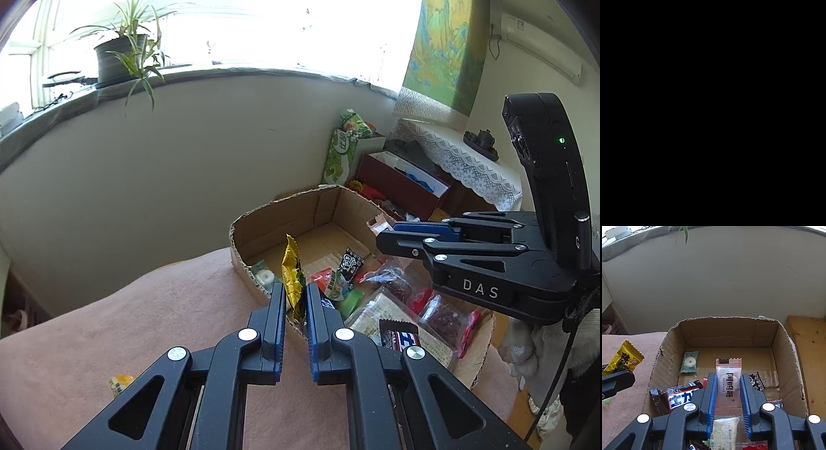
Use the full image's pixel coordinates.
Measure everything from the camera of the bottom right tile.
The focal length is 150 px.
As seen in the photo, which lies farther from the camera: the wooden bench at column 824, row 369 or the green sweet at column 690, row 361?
wooden bench

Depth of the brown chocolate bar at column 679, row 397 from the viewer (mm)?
164

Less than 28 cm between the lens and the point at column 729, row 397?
yes

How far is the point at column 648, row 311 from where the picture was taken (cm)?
76.1

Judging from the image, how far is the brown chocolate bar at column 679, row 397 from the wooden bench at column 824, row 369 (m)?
0.556

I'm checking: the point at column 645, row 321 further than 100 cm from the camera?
no

